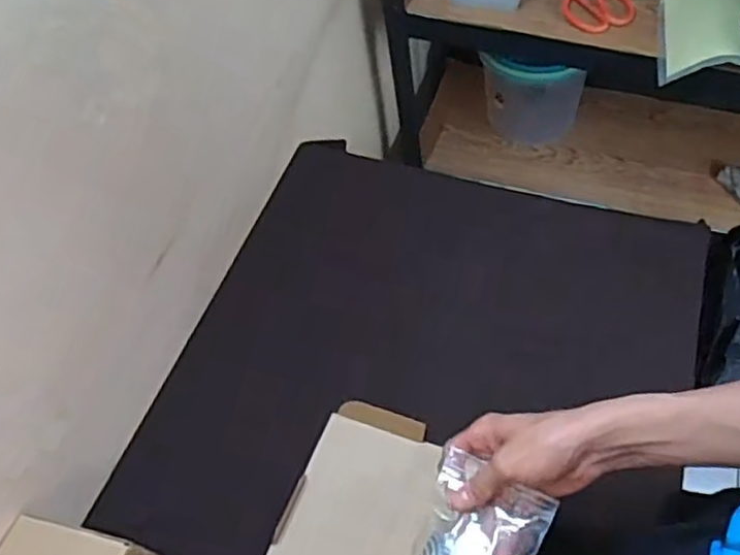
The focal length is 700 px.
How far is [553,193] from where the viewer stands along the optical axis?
1246 mm

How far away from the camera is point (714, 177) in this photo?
3.946 feet

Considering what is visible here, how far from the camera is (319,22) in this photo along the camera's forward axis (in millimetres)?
1031

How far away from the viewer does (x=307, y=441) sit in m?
0.80

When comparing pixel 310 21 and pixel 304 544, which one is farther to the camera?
pixel 310 21

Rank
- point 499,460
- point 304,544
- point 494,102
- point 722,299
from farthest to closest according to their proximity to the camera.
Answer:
point 494,102
point 722,299
point 304,544
point 499,460

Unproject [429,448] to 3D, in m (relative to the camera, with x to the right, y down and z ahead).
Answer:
(0.066, 0.172, 0.736)

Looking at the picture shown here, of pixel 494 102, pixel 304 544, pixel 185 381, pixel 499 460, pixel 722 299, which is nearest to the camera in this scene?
pixel 499 460

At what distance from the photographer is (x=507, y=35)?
0.97 m

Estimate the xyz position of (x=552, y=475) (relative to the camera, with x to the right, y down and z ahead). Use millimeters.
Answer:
(142, 151, 537)

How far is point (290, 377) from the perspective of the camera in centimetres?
80.7

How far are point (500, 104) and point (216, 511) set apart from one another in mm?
831

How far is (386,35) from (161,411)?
64.1 centimetres

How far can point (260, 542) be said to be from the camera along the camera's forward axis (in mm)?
775

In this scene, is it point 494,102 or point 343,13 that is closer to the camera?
point 343,13

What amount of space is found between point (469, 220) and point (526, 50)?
0.31 metres

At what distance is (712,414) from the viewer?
489 mm

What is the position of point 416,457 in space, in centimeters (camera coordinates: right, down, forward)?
(5.1, 17.8, 72.5)

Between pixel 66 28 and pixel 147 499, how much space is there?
0.45 m

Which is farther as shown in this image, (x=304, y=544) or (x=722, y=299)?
(x=722, y=299)

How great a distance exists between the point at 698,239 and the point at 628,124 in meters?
0.54

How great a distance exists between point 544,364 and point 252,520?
0.35 metres

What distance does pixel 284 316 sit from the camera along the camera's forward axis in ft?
2.69
